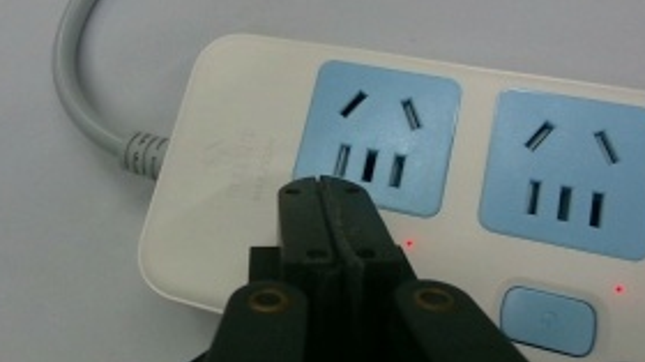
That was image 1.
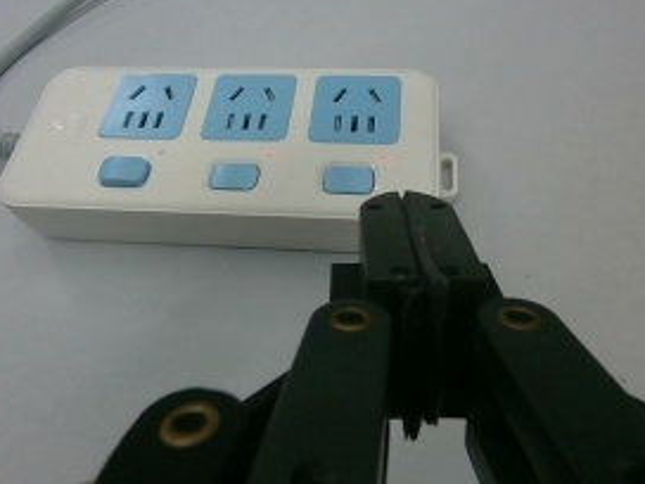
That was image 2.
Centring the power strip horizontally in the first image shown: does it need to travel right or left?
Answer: left
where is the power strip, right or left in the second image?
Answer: left
